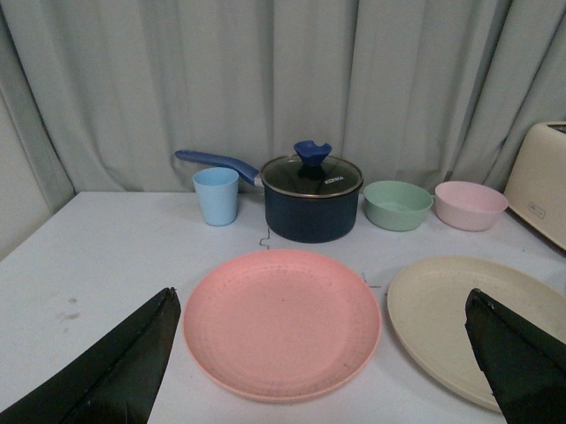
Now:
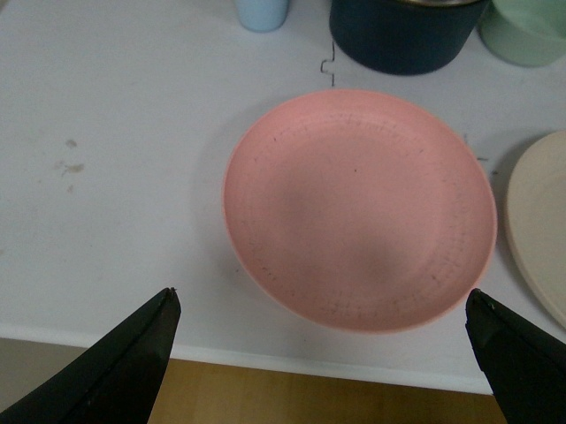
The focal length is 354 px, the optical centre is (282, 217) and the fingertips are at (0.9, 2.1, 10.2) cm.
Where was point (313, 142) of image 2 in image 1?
[253, 285]
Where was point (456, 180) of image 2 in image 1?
[356, 299]
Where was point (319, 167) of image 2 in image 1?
[257, 300]
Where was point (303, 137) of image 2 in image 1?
[245, 282]
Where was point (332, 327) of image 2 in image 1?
[267, 403]
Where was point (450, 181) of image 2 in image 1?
[352, 300]
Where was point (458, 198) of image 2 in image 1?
[358, 310]
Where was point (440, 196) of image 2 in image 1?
[346, 311]
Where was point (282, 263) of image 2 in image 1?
[228, 364]
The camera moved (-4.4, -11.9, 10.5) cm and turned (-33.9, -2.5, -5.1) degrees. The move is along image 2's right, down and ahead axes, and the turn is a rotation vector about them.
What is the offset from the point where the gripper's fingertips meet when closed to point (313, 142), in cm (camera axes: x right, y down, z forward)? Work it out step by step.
Same point in image 1: (253, 285)
Lens distortion: small
Corrected for the turn = (253, 285) rotated by (33.9, 2.5, 5.1) degrees = (271, 64)
Parallax in y = 64 − 142 = -78 px
Pixels from centre = 64 − 217 = -153 px
Depth = (focal length × move down − pixels from centre × move ahead) / parallax = (354 × (-11.9) − (-153) × 10.5) / (-78) = (-4212.6 − (-1606.5)) / (-78) = -2606.1 / (-78) = 33.4 cm
Right of the camera = (x − centre x) × depth / focal length = (313 − 282) × 33.4 / 354 = 2.9 cm
Down from the camera = (y − centre y) × depth / focal length = (142 − 217) × 33.4 / 354 = -7.1 cm
Offset = (right, down, depth) − fingertips = (2.9, -7.1, 33.4) − (0.9, 2.1, 10.2) = (2.0, -9.2, 23.2) cm
Is that point where the fingertips would close? no
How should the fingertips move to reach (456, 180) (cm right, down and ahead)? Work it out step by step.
Same point in image 1: (356, 299)
Lens distortion: small
Corrected for the turn = (356, 299) rotated by (33.9, 2.5, 5.1) degrees = (378, 90)
Parallax in y = 90 − 180 = -90 px
Pixels from centre = 90 − 217 = -127 px
Depth = (focal length × move down − pixels from centre × move ahead) / parallax = (354 × (-11.9) − (-127) × 10.5) / (-90) = (-4212.6 − (-1333.5)) / (-90) = -2879.1 / (-90) = 32.0 cm
Right of the camera ≈ 15.9 cm
Down from the camera ≈ -3.3 cm
Offset = (right, down, depth) − fingertips = (15.9, -3.3, 32.0) − (0.9, 2.1, 10.2) = (15.0, -5.4, 21.8) cm
Is that point where the fingertips would close? no
